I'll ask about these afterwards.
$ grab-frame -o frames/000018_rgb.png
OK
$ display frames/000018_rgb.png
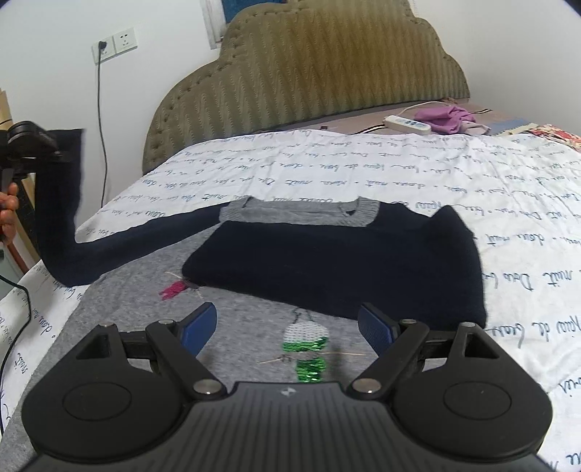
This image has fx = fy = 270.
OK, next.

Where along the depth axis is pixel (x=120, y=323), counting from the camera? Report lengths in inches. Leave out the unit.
8.8
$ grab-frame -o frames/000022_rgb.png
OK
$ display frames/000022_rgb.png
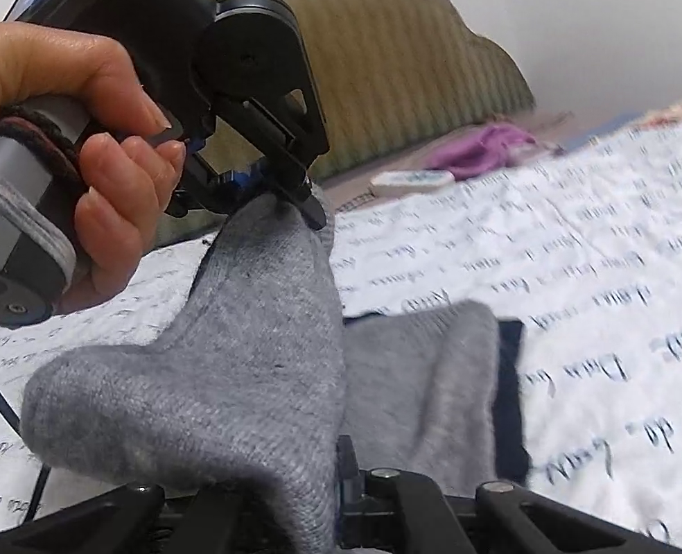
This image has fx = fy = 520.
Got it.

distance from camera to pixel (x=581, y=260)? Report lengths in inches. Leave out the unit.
16.2
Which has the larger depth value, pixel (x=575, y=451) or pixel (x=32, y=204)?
pixel (x=575, y=451)
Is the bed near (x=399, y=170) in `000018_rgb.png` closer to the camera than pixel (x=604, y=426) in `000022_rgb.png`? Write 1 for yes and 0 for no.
0
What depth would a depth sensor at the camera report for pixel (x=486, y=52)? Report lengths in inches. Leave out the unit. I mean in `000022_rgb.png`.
74.7
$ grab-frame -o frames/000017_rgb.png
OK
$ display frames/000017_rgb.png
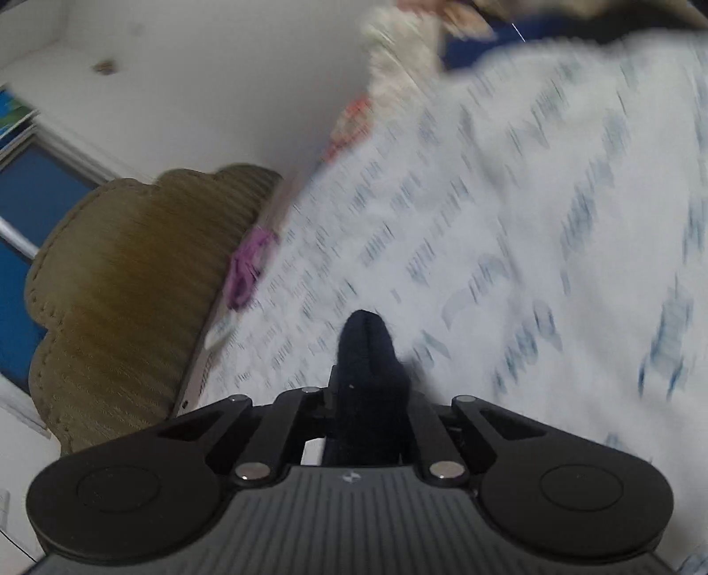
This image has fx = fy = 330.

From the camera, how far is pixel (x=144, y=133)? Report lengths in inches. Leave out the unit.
56.6
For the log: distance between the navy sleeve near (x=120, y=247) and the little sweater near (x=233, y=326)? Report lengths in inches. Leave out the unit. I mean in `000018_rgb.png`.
9.0
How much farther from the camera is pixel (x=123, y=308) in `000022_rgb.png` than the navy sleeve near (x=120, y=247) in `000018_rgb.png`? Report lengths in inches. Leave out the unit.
12.5
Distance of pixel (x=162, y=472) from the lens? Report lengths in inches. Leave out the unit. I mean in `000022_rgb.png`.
3.7
